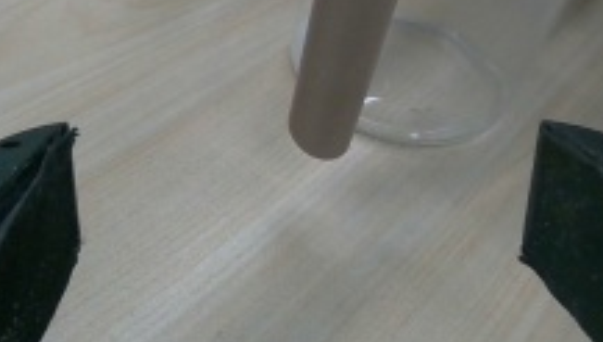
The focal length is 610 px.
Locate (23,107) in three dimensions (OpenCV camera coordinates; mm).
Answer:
(-89, -20, 186)

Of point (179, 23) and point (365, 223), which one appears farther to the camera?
point (179, 23)

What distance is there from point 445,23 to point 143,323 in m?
0.109

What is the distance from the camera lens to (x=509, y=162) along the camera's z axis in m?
0.201

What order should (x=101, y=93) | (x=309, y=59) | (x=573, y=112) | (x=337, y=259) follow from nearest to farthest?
1. (x=309, y=59)
2. (x=337, y=259)
3. (x=101, y=93)
4. (x=573, y=112)

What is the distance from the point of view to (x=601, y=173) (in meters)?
0.083

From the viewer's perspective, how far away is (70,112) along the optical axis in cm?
18.8

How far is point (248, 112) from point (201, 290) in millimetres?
65

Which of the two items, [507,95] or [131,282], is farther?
[507,95]

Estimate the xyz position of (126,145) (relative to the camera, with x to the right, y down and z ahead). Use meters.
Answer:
(-0.054, -0.008, 0.183)

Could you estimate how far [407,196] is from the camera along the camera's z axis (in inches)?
7.35

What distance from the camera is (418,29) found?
0.162m

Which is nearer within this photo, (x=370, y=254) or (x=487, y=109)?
(x=370, y=254)

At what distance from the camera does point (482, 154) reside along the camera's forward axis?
0.661ft

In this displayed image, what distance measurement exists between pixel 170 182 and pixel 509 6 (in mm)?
106

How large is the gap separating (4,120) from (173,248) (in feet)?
0.233

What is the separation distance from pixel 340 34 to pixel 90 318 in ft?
0.299

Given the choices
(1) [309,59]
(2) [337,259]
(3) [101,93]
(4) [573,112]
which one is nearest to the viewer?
(1) [309,59]

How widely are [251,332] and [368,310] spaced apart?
31mm

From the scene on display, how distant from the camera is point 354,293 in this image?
0.164 metres

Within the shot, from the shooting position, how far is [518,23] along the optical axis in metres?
0.166

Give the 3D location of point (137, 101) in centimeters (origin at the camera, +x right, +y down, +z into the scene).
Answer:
(-5.4, -2.3, 19.5)

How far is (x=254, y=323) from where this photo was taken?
0.506ft
